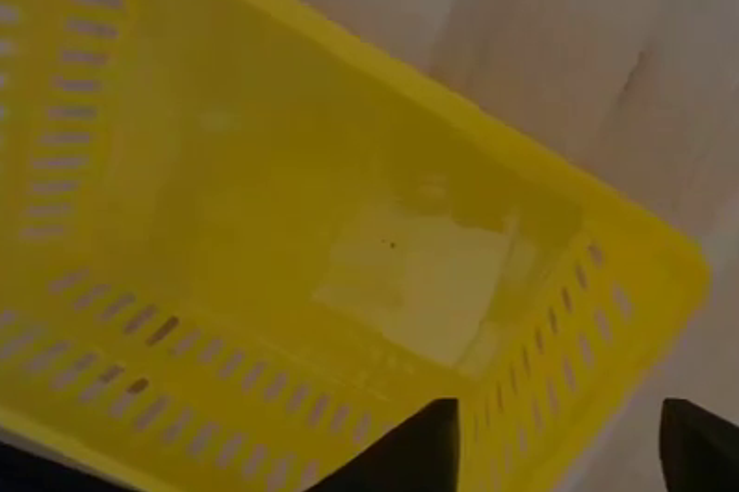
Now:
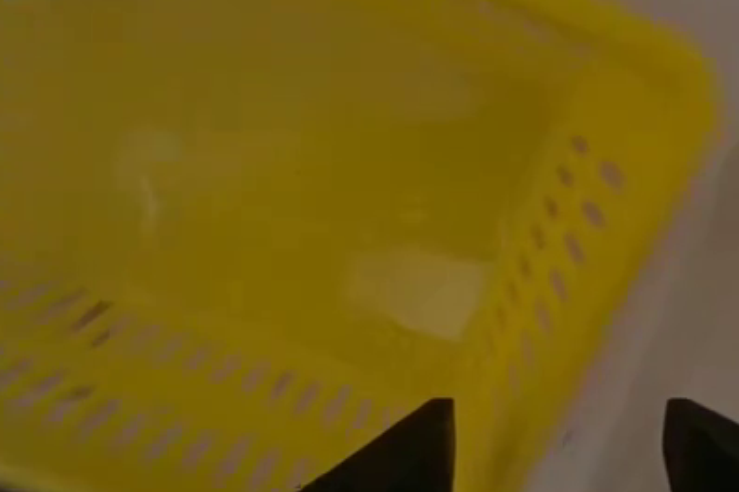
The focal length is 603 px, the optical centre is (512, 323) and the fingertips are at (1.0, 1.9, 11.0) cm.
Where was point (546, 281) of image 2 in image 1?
[557, 363]
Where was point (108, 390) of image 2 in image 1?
[163, 387]
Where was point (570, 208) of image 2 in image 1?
[583, 307]
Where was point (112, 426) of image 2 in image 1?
[162, 417]
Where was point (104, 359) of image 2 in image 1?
[165, 360]
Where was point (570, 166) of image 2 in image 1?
[586, 269]
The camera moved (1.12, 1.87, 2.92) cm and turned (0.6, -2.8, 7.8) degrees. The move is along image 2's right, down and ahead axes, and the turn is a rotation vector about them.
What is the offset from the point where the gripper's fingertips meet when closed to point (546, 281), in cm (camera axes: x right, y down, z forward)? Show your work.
Match in image 1: (557, 363)
Lens distortion: small
Without the rotation = (557, 363) rotated by (-0.6, 2.8, -7.8) degrees = (592, 361)
Parallax in y = 361 − 281 = 80 px
Pixels from centre = 361 − 323 = 38 px
Depth = (focal length × move down − pixels from centre × move ahead) / parallax = (603 × 1.87 − 38 × 2.92) / 80 = (1127.61 − 110.96) / 80 = 1016.65 / 80 = 12.7 cm
Right of the camera = (x − centre x) × depth / focal length = (546 − 512) × 12.7 / 603 = 0.7 cm
Down from the camera = (y − centre y) × depth / focal length = (281 − 323) × 12.7 / 603 = -0.9 cm
From the fingertips = (right, down, depth) − fingertips = (0.7, -0.9, 12.7) − (1.0, 1.9, 11.0) = (-0.3, -2.8, 1.7) cm
Would the fingertips close on that exact spot? no
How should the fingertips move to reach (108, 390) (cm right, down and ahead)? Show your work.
Match in image 1: (163, 387)
Lens distortion: small
Without the rotation = (163, 387) rotated by (-0.6, 2.8, -7.8) degrees = (213, 435)
Parallax in x = 213 − 108 = 105 px
Pixels from centre = 213 − 512 = -299 px
Depth = (focal length × move right − pixels from centre × move ahead) / parallax = (603 × 1.12 − (-299) × 2.92) / 105 = (675.36 − (-873.08)) / 105 = 1548.44 / 105 = 14.7 cm
Right of the camera = (x − centre x) × depth / focal length = (108 − 512) × 14.7 / 603 = -9.8 cm
Down from the camera = (y − centre y) × depth / focal length = (390 − 323) × 14.7 / 603 = 1.6 cm
From the fingertips = (right, down, depth) − fingertips = (-9.8, 1.6, 14.7) − (1.0, 1.9, 11.0) = (-10.8, -0.3, 3.7) cm
Would the fingertips close on that exact spot? no
